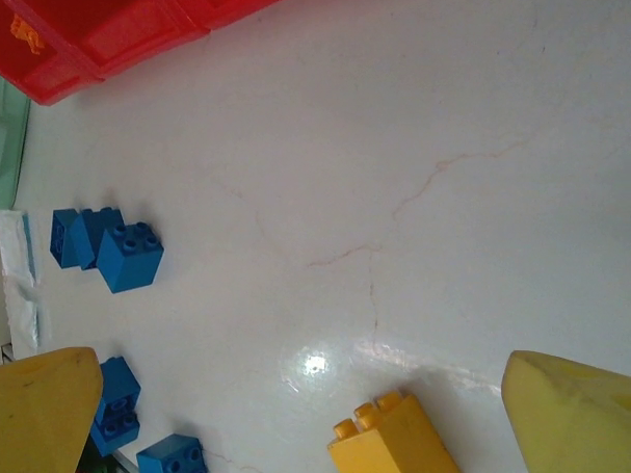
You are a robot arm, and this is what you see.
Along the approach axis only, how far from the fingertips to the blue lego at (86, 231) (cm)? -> approx. 21.0 cm
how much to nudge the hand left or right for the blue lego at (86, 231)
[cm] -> 16.7 cm to the left
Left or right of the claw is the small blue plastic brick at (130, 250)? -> left
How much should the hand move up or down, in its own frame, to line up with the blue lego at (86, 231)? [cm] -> 7.6 cm down
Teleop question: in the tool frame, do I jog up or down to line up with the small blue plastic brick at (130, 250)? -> down
